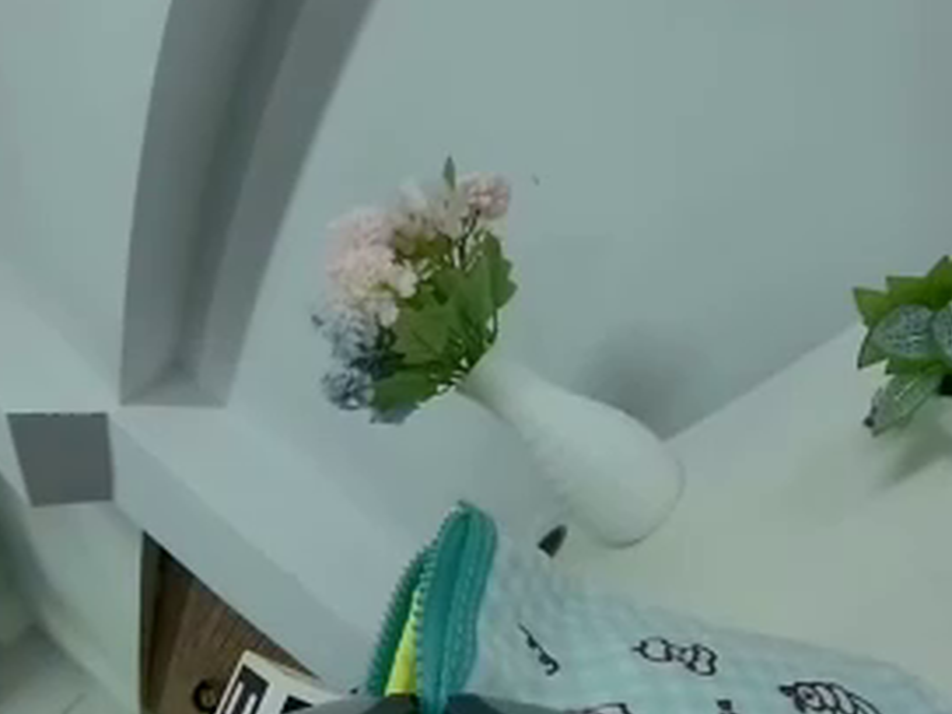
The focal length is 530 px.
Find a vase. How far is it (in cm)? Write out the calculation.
Location: (610, 470)
Opposite edges: (542, 471), (606, 406)
Span in the image = √((606 − 542)² + (471 − 406)²) = 91 px
Actual span ≈ 7.4 cm
Distance from the camera = focal length × actual span / span in the image = 530 × 7.4 / 91 = 43.1 cm
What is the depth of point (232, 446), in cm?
100.9
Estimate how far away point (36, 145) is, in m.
0.663
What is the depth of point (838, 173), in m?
0.413
